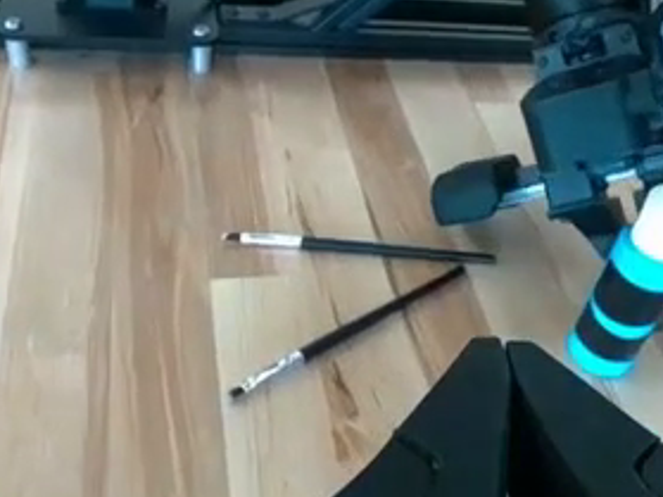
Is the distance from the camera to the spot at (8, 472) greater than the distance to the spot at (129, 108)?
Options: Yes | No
No

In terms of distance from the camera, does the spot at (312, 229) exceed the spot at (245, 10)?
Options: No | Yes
No

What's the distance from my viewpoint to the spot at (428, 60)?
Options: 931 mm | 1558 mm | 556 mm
556 mm

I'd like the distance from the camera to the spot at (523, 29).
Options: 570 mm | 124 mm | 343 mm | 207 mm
570 mm

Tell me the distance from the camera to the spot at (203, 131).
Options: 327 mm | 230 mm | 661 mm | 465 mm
465 mm

